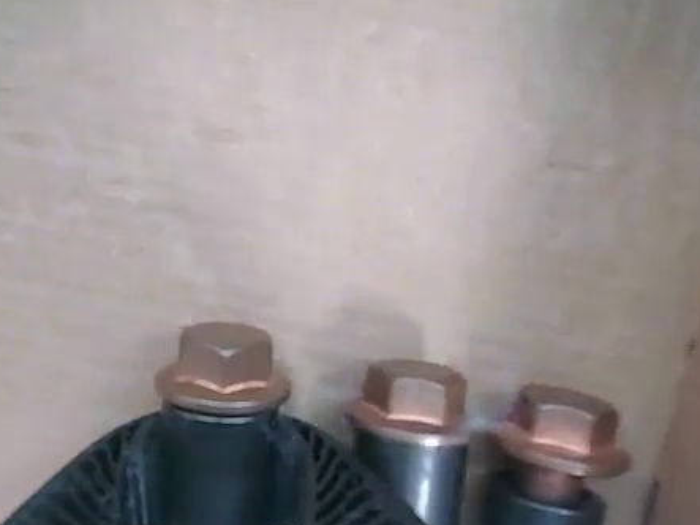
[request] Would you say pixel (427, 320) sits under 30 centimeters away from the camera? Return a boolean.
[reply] True
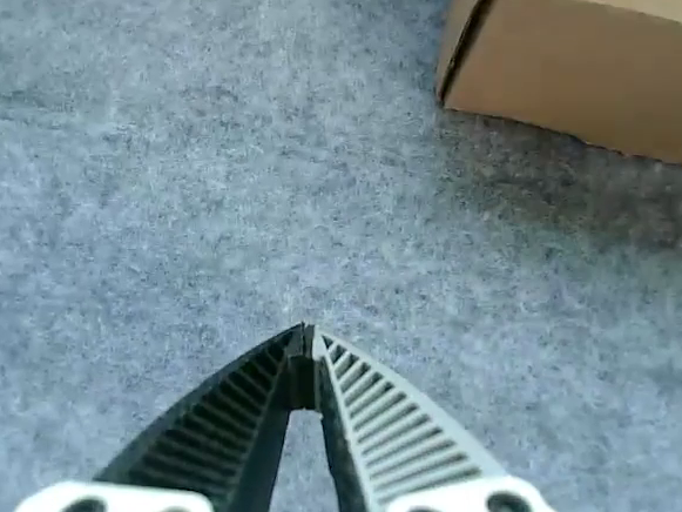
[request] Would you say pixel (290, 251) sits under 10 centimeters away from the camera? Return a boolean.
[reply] False
